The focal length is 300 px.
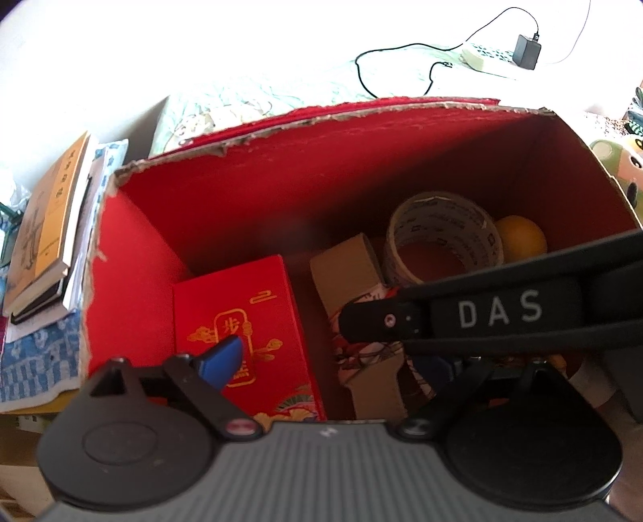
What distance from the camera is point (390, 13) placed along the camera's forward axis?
1.293 ft

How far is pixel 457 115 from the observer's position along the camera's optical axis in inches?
5.95

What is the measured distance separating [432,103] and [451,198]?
0.08 meters

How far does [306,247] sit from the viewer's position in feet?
0.78

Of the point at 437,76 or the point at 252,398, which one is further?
the point at 437,76

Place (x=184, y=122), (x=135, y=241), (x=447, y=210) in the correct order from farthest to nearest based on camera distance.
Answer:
(x=184, y=122)
(x=447, y=210)
(x=135, y=241)

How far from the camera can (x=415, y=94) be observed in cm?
37.3

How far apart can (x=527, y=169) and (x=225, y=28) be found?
48.2 cm

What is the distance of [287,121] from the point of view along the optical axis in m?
0.14

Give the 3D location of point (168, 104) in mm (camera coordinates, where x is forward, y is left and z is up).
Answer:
(394, 275, 274)

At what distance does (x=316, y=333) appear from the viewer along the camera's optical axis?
0.21 metres

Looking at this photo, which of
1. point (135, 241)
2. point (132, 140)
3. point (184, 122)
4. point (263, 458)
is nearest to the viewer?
point (263, 458)

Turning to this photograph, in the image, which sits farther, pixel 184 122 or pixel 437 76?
pixel 437 76

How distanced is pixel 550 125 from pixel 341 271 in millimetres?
193

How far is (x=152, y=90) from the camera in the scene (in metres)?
0.39

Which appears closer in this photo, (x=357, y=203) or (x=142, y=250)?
(x=142, y=250)

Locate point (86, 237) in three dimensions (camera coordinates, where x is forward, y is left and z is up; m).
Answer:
(0.272, 0.299, 0.037)

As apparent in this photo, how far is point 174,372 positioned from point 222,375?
0.04 m

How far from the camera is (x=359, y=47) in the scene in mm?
451

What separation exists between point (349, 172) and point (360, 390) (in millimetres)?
131

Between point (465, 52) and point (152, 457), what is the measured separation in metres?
0.68

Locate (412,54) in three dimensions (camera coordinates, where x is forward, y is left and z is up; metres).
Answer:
(0.450, -0.153, 0.407)

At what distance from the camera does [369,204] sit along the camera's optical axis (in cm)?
21.0
